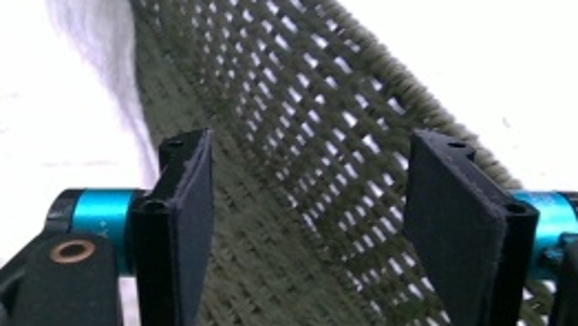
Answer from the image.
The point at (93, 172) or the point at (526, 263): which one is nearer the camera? The point at (526, 263)
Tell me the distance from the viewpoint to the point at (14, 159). 16.5 cm
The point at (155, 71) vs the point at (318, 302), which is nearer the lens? The point at (318, 302)
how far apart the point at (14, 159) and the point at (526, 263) 16.3 cm
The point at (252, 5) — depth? 19.5 cm
